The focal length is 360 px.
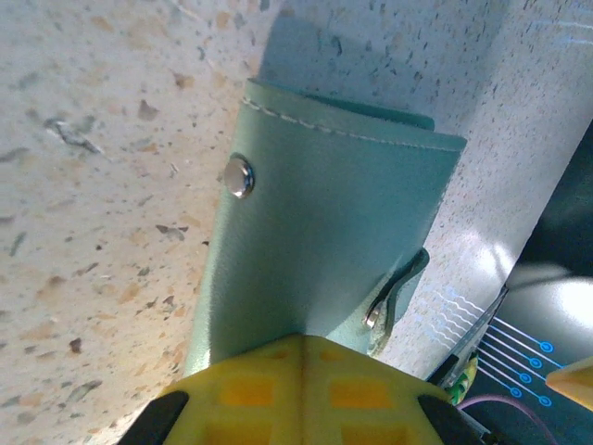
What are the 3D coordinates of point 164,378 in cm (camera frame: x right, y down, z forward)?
(-3.1, 3.7, 8.4)

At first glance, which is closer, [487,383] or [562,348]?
[562,348]

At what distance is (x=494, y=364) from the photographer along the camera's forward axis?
64.0cm

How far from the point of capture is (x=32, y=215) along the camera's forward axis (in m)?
0.05

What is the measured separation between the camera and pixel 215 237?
70 mm

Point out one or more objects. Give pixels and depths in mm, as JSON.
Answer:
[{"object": "card holder", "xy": [324, 232], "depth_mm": 74}, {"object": "round metal stud", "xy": [239, 176], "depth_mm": 60}]

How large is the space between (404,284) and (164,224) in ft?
0.24

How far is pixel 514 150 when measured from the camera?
225 mm

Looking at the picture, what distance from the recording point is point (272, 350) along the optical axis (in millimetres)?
80

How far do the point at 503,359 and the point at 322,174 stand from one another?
0.71 metres

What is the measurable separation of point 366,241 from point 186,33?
0.184ft

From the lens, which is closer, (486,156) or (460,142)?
(460,142)

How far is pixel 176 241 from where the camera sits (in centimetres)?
6.9

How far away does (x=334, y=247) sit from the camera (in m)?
0.08

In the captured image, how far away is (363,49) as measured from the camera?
0.08m

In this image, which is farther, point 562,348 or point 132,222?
point 562,348

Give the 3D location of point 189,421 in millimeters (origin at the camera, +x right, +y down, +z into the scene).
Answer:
(-17, 31, 56)
